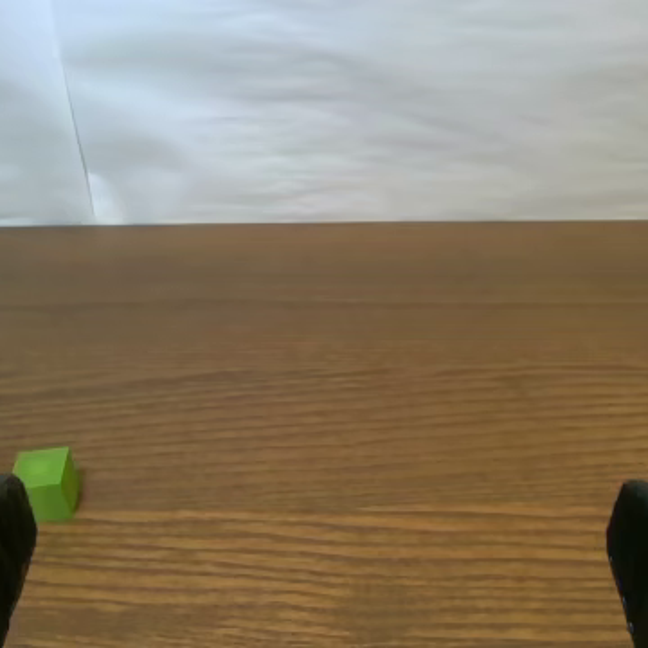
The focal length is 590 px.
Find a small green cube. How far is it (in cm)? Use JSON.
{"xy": [45, 470], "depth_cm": 29.9}
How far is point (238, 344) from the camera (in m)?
0.439
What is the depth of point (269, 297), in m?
0.495
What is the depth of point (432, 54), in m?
0.537
